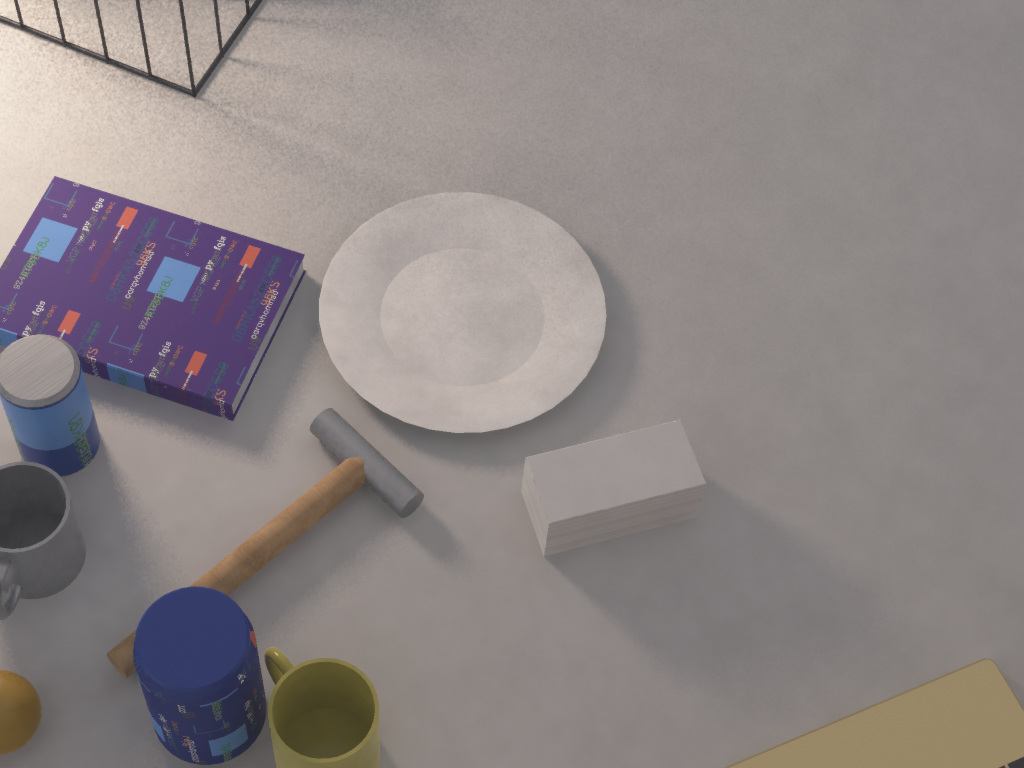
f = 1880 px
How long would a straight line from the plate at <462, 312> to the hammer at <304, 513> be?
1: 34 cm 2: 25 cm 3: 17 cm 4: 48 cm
2
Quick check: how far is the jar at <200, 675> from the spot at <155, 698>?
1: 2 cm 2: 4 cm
2
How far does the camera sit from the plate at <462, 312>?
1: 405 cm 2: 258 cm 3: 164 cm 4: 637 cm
3
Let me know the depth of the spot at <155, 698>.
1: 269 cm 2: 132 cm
2
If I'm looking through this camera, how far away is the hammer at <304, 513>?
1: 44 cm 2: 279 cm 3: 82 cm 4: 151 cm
4
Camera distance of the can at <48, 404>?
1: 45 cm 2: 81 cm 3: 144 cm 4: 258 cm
3
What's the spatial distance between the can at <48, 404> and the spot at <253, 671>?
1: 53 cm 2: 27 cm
2
